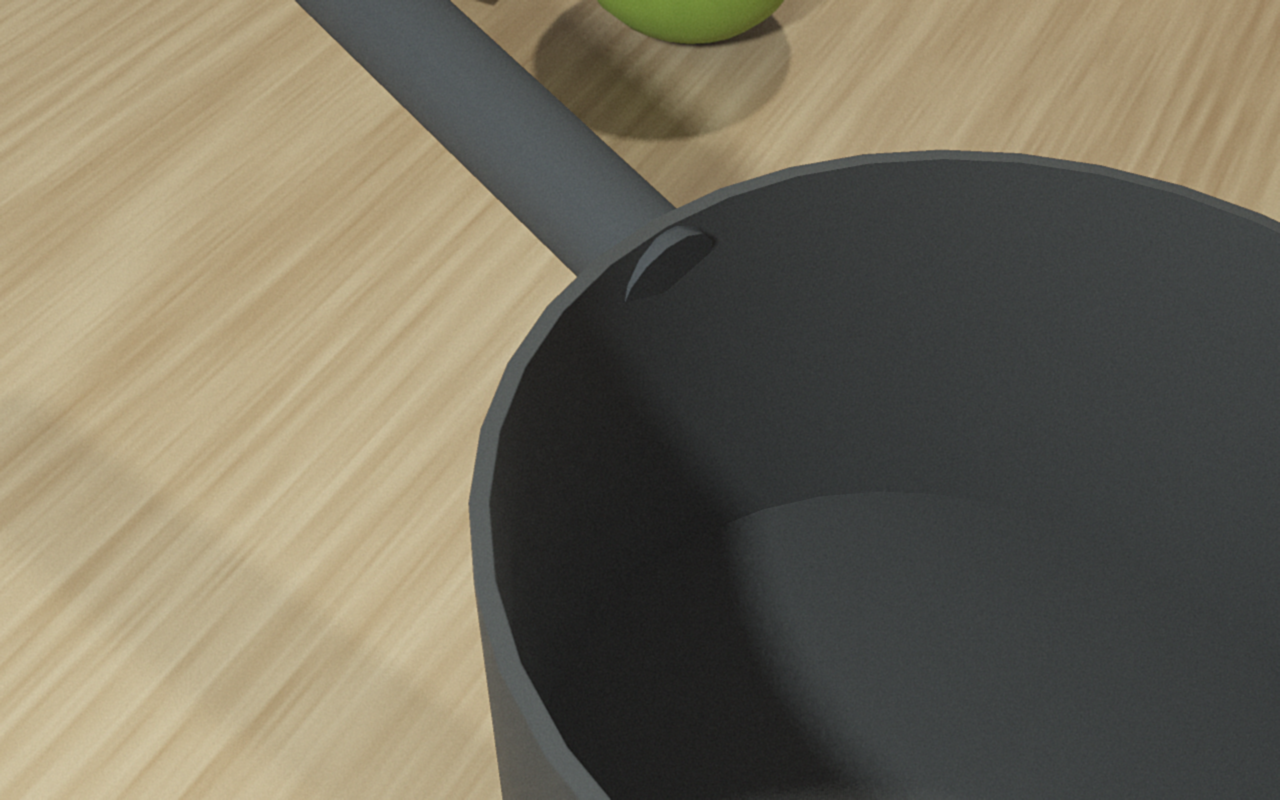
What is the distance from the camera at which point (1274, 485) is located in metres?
0.294

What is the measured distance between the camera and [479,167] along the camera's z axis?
283 mm

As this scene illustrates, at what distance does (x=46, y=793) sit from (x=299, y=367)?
12.2 cm

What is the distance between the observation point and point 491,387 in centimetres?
37.0

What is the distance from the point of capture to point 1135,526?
0.327m

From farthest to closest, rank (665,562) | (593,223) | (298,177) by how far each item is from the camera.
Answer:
(298,177), (665,562), (593,223)

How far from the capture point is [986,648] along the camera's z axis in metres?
0.314

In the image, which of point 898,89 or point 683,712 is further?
point 898,89

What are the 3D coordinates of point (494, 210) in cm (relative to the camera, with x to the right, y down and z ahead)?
(-4.0, -5.2, 41.8)

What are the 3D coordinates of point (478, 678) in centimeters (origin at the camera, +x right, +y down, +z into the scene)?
(-3.3, 5.7, 31.1)

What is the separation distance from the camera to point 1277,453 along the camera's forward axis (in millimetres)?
291

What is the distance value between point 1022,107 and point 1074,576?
0.184 m

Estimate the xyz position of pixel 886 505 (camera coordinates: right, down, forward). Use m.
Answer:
(0.056, 0.024, 0.341)

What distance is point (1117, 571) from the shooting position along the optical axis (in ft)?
1.081

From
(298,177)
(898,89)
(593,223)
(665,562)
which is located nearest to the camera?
(593,223)

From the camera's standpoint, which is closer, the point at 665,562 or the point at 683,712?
the point at 683,712

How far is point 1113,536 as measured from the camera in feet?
1.090

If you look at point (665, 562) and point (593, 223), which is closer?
point (593, 223)

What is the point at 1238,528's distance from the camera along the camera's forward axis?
12.06 inches

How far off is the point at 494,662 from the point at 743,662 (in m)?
0.116

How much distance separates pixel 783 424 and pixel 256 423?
0.418 feet

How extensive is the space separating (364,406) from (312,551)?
0.045 m

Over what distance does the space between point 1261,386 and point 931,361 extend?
0.211 feet
